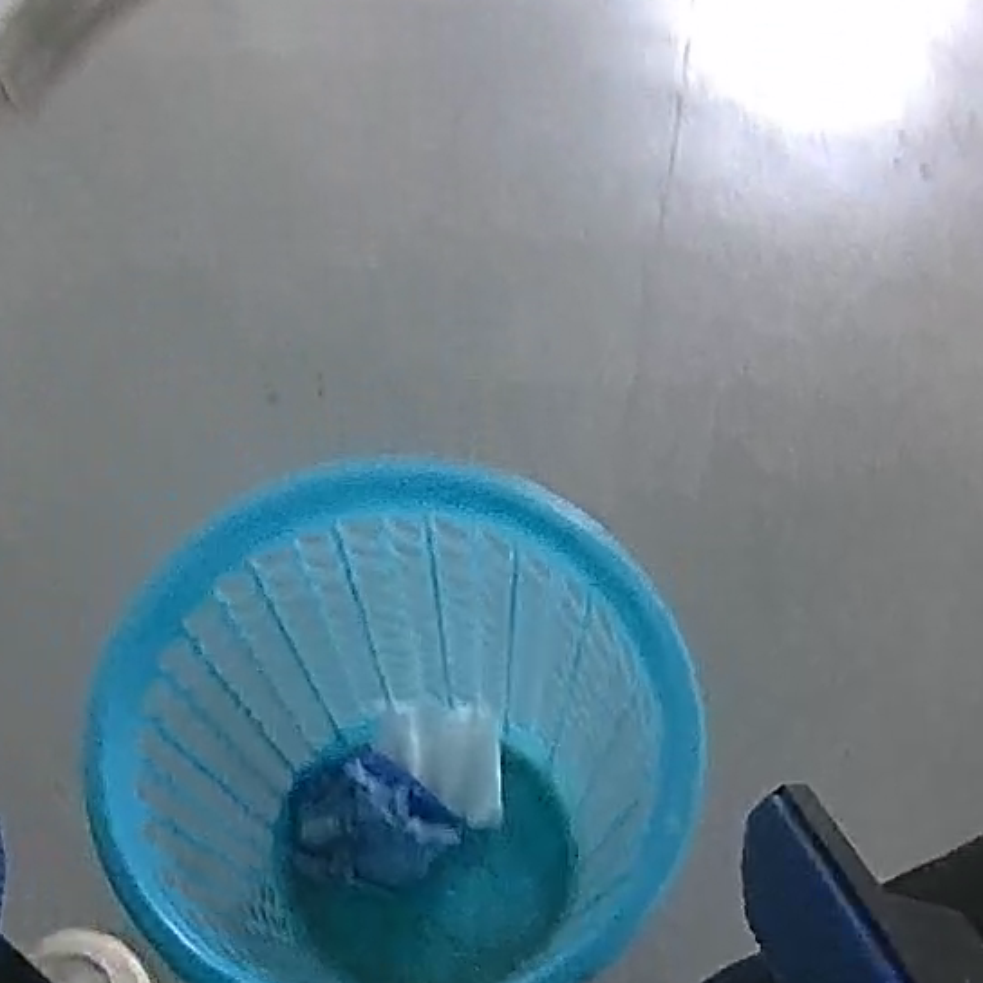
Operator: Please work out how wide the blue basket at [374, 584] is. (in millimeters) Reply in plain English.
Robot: Edge to edge, the blue basket at [374, 584] spans 258 millimeters.
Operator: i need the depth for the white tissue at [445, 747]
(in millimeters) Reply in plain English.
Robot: The camera is separated from the white tissue at [445, 747] by 669 millimeters.
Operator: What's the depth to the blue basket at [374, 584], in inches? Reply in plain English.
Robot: Measured from the camera, the blue basket at [374, 584] is 23.2 inches away.
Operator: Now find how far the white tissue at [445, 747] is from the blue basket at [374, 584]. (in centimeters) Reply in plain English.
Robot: In the real scene, the blue basket at [374, 584] and the white tissue at [445, 747] are separated by 13.7 centimeters, point to point.
